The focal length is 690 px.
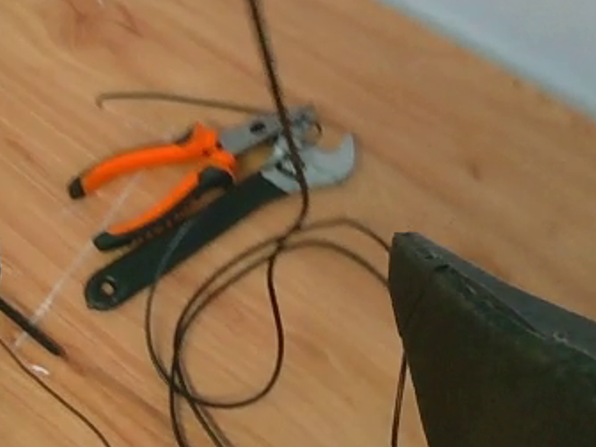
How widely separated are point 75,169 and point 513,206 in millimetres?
273

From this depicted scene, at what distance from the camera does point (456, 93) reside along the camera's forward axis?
1.593 feet

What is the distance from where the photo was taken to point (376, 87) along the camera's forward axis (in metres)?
0.479

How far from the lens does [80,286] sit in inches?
15.15

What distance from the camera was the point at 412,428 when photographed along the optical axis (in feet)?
1.247

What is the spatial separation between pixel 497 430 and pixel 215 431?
0.278 meters

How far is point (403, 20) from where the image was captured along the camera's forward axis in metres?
0.511

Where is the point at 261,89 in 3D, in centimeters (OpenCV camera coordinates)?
(-2.5, -9.1, 46.4)

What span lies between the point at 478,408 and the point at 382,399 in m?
0.280

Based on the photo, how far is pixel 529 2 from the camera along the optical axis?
47.8 centimetres

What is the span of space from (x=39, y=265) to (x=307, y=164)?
0.172 meters

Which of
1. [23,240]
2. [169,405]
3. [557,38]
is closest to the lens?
[169,405]

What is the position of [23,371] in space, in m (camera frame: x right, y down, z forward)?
(-0.146, 0.079, 0.359)

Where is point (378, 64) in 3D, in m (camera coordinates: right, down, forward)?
(0.056, -0.112, 0.488)

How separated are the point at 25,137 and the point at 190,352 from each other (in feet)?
0.574

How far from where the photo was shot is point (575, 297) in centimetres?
42.9

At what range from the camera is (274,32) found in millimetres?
489

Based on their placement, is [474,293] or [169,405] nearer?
[474,293]

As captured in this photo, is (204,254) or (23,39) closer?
(204,254)

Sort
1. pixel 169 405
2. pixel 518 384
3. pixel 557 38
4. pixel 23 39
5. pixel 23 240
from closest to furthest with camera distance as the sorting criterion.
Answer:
pixel 518 384 → pixel 169 405 → pixel 23 240 → pixel 23 39 → pixel 557 38

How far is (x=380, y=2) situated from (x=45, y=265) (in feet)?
1.013

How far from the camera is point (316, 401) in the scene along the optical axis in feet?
1.241
